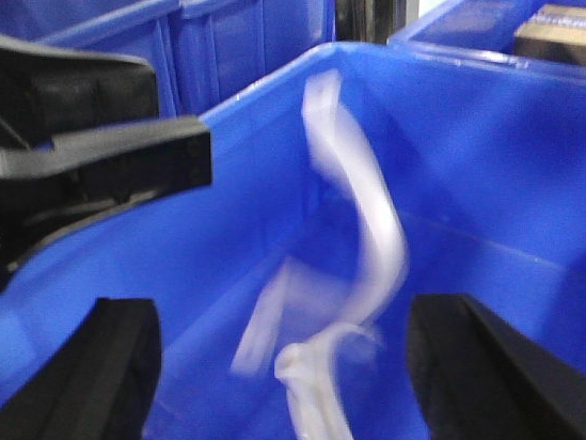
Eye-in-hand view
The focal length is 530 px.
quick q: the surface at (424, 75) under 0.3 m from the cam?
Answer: no
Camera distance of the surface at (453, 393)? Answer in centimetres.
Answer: about 8.8 cm
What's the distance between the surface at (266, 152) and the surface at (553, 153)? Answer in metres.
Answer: about 0.219 m
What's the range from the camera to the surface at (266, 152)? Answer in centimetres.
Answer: about 42.4 cm
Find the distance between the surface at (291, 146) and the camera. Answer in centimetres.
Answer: about 45.5 cm
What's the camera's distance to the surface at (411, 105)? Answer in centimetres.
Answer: about 45.5 cm
